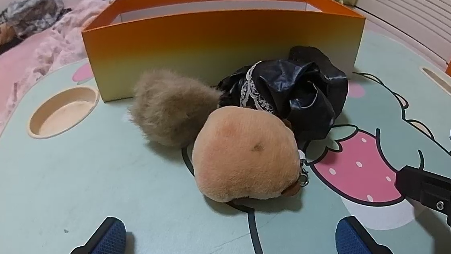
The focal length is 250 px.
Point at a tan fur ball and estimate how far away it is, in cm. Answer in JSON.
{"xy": [172, 106], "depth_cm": 13.0}
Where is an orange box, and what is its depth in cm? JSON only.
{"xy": [203, 33], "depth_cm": 16.4}
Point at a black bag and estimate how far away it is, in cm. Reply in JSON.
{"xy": [277, 84], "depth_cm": 13.1}
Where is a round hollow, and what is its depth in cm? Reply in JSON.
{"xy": [65, 109], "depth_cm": 19.8}
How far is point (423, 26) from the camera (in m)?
0.609
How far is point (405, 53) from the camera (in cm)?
30.9
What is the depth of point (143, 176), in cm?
14.5
